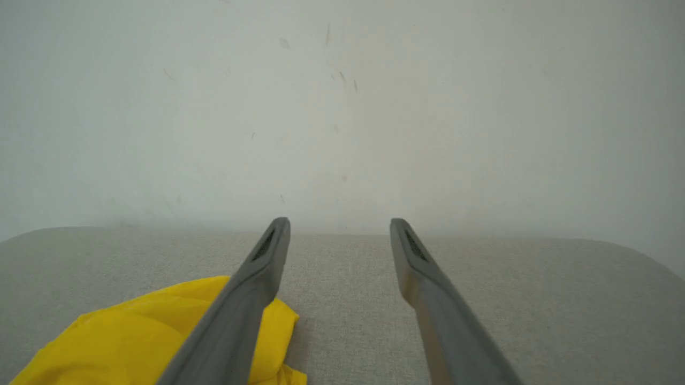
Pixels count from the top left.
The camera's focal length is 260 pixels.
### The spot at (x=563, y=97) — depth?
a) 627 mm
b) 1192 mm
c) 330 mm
c

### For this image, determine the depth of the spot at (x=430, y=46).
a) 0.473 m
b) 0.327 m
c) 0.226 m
b

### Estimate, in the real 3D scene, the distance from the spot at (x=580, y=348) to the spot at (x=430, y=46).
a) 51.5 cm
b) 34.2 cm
b

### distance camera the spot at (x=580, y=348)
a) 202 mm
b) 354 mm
a

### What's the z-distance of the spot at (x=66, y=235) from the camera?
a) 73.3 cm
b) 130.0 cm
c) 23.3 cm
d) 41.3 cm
d

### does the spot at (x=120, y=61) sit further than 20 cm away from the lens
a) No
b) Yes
b

